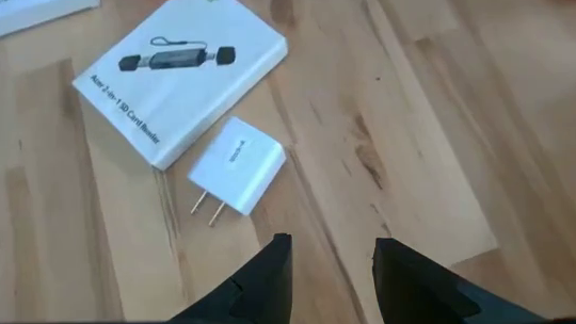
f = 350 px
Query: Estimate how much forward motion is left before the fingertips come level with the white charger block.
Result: 8.8 cm
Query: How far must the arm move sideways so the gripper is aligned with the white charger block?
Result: left 4.9 cm
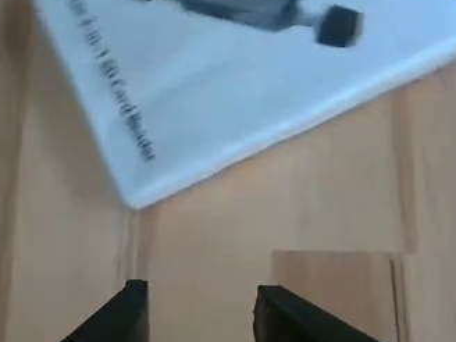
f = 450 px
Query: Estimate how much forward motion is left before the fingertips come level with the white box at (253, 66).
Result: 5.1 cm
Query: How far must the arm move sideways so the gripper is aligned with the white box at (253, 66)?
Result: right 1.7 cm
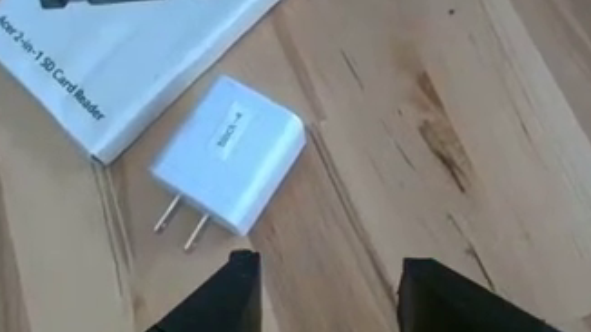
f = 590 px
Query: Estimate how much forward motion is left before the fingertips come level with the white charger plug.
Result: 9.6 cm
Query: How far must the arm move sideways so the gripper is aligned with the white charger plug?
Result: left 3.0 cm
